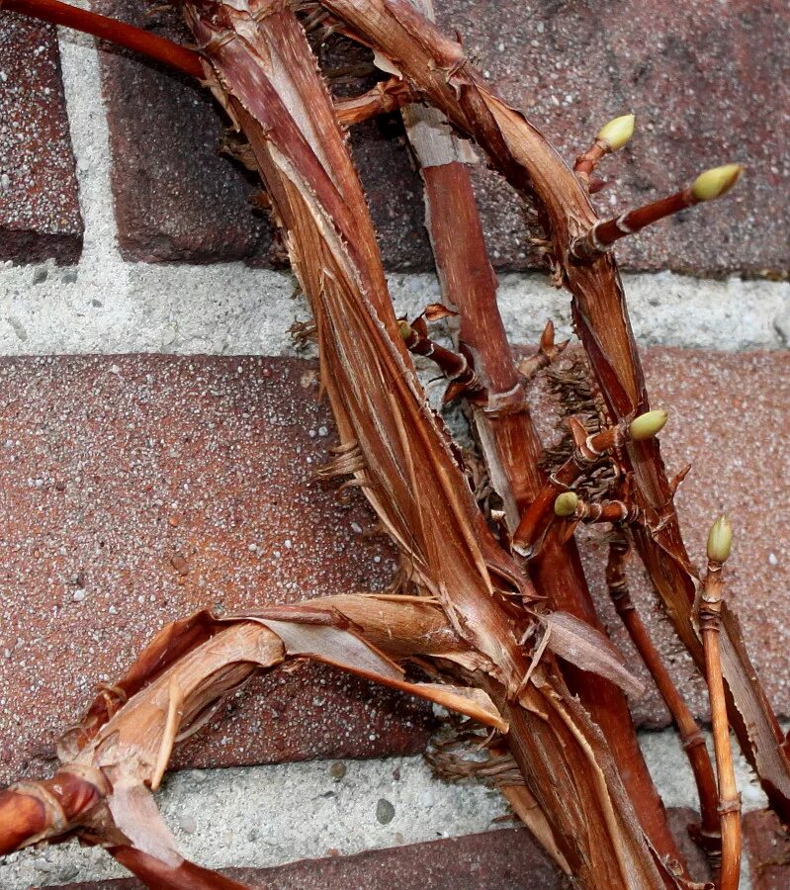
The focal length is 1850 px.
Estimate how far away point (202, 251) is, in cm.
33.2
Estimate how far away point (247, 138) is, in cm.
30.8
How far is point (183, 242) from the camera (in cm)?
33.0
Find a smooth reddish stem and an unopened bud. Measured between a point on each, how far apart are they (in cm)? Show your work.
Smooth reddish stem: pixel (629, 224), depth ≈ 27.7 cm
Unopened bud: pixel (716, 182), depth ≈ 25.2 cm
Gap across the image ≈ 0.9 cm
Depth gap = 27.7 − 25.2 = 2.5 cm
Total distance = √(gap across the image² + depth gap²) = √(0.9² + 2.5²) = 2.7 cm
